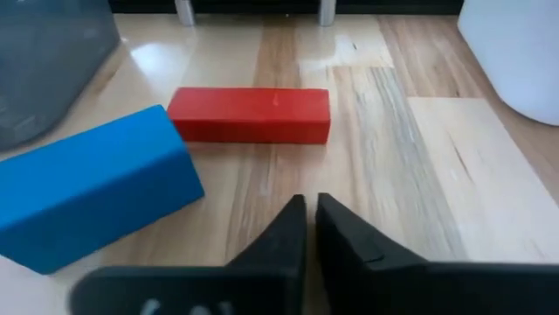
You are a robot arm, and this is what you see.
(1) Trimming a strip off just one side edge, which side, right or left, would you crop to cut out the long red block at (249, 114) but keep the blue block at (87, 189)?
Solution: right
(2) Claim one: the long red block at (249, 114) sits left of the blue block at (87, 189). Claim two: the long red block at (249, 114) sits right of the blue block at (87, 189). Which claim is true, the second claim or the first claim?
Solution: the second claim
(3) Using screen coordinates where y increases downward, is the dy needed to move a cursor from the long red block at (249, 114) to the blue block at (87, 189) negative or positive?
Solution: positive
